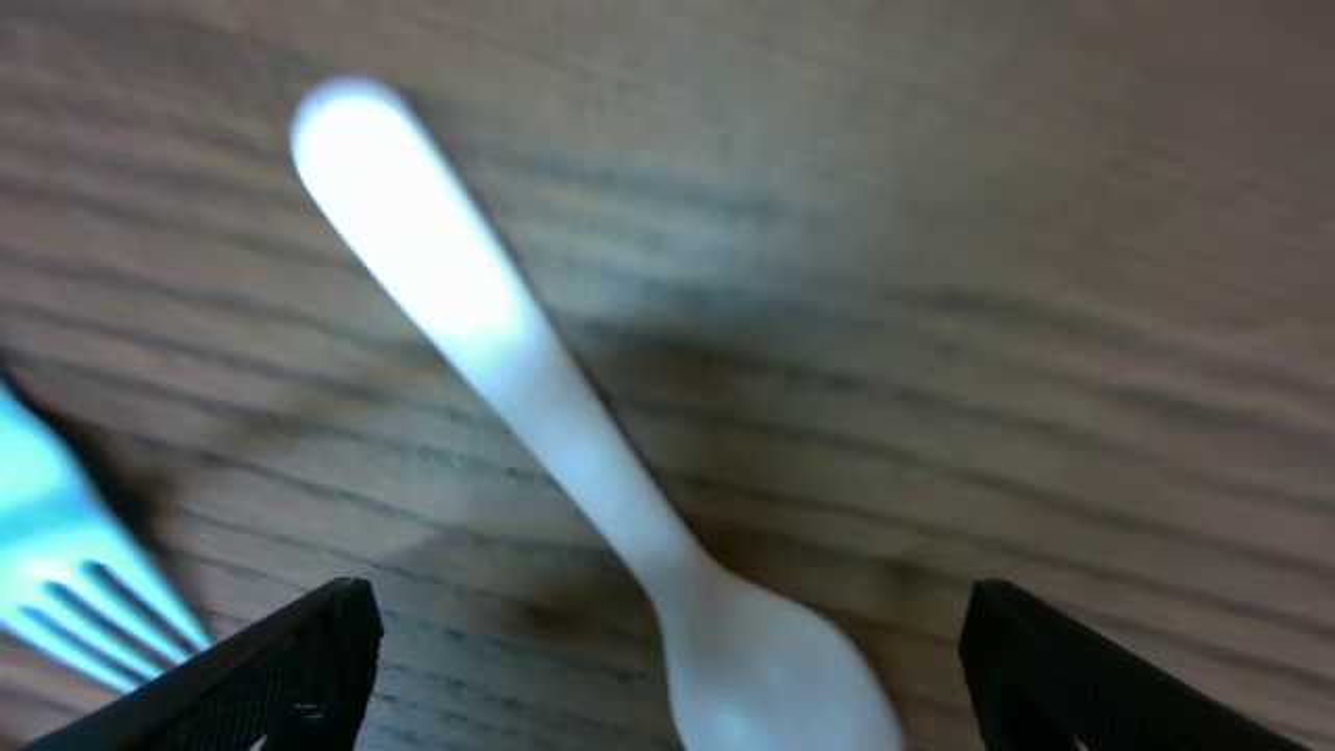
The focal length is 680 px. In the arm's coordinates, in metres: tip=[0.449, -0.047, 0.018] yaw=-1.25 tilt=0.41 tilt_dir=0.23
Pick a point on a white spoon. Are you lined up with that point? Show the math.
White spoon: at (772, 681)
Where the gripper would land: (656, 567)
Gap right in the picture ≈ 0.020 m
Gap up in the picture ≈ -0.017 m
Picture right, in the arm's axes = (cos(yaw), sin(yaw)) = (cos(-1.25), sin(-1.25)) = (0.315, -0.949)
Picture up, in the arm's axes = (-sin(yaw), cos(yaw)) = (0.949, 0.315)
Move = gap right · picture right + gap up · picture up = 0.020 · (0.315, -0.949) + (-0.017) · (0.949, 0.315) = (-0.010, -0.024) m
New position = tip + move = (0.449, -0.047) + (-0.010, -0.024) = (0.439, -0.071) m
Length of the move = √((-0.010)² + (-0.024)²) = 0.026 m
Lined up (within 0.02 m)? 0.026 ≥ 0.02, so no
